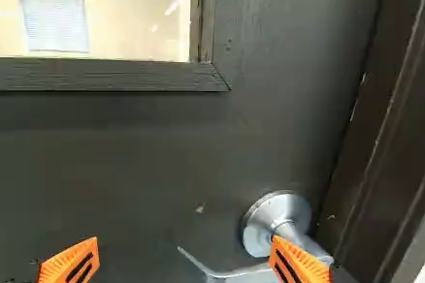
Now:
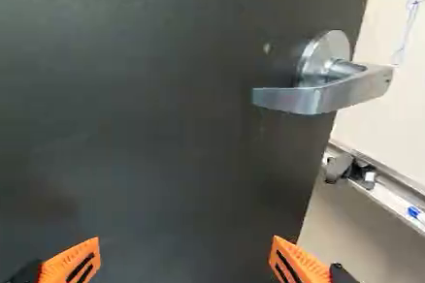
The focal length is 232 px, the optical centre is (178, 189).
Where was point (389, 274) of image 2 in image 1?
hidden
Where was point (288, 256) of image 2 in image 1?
on the gripper
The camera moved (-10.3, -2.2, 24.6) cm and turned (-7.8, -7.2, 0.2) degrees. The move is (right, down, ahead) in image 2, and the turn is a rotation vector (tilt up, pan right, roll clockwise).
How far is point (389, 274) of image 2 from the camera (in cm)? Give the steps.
Match in image 1: hidden, so can't triangulate
Estimated depth ≈ 77.0 cm
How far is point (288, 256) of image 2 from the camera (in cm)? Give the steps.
Match in image 1: it moves with the camera, so can't triangulate
Estimated depth ≈ 14.7 cm
